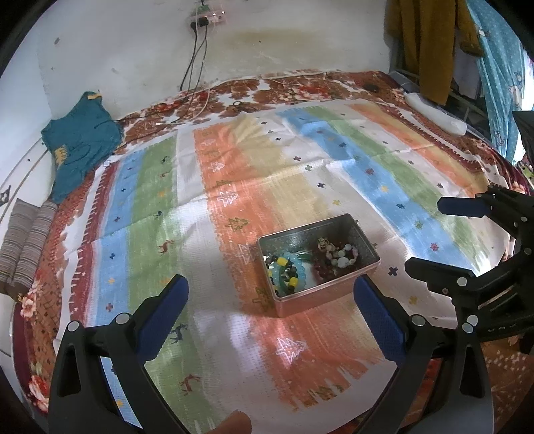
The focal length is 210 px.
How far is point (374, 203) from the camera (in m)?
0.38
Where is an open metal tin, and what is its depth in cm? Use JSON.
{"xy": [364, 247], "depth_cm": 25.5}
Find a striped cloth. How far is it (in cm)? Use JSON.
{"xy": [234, 160], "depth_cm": 48.9}
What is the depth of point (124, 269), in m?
0.30
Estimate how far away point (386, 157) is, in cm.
48.1
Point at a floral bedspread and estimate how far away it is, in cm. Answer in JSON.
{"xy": [300, 87], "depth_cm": 82.8}
